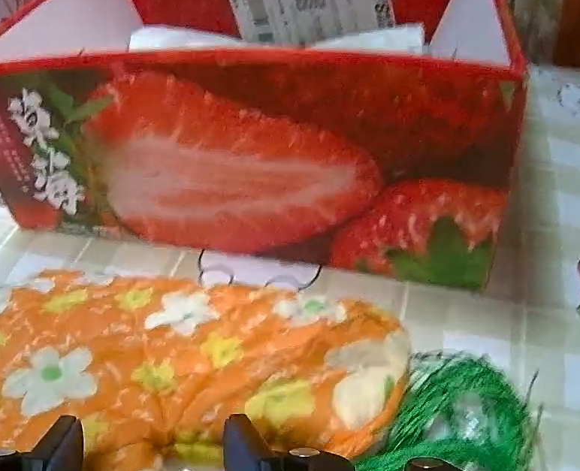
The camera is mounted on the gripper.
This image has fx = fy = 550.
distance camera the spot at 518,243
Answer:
32 cm or so.
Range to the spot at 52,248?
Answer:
Roughly 35 cm.
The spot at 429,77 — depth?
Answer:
22 cm, roughly.
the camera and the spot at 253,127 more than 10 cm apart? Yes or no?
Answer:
yes
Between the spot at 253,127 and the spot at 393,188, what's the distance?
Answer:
Just about 7 cm.
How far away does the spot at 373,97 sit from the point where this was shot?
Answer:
About 23 cm.
